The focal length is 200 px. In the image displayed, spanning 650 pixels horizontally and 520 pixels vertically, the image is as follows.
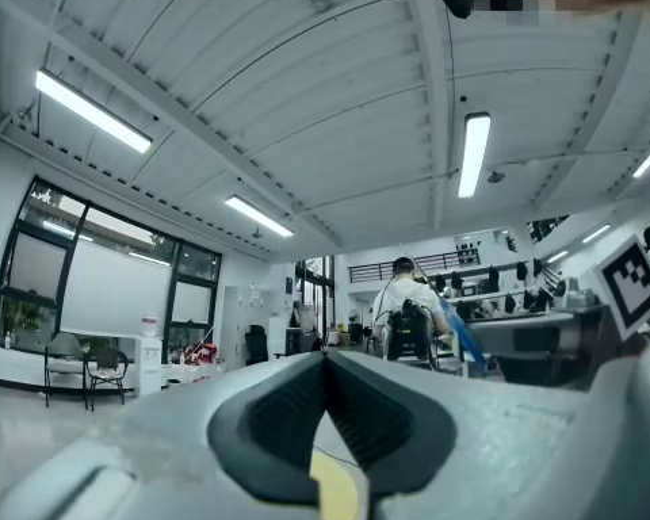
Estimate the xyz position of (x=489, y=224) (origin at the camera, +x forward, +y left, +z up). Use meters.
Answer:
(2.889, -2.780, 0.565)

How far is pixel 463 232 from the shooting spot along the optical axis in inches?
121.26

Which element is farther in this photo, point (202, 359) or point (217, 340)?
point (217, 340)

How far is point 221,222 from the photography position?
3283 millimetres

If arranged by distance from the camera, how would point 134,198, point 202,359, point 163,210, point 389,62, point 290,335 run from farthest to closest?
point 290,335 → point 202,359 → point 163,210 → point 134,198 → point 389,62

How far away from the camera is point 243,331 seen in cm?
331.4

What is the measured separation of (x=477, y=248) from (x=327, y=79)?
23.673 ft

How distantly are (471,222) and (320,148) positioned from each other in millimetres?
2866

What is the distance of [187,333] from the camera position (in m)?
3.070

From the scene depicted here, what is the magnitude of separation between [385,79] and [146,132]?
2.208 meters

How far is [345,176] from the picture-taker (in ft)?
7.394

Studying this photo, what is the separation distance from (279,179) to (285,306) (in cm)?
362.1

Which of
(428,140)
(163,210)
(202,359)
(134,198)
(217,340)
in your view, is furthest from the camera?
(217,340)

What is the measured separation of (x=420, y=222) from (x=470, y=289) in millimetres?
1419

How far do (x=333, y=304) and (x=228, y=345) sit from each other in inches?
137.41

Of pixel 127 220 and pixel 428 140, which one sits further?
pixel 127 220

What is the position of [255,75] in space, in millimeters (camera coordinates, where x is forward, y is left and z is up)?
(1087, 495, 1328)

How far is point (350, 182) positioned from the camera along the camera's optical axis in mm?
2355

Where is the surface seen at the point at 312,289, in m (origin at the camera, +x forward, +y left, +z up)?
(5.851, 0.368, -0.847)

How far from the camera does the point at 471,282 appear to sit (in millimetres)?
2562

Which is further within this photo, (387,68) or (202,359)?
(202,359)

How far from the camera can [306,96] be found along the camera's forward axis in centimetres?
129.8

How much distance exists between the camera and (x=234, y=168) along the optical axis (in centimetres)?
179.3
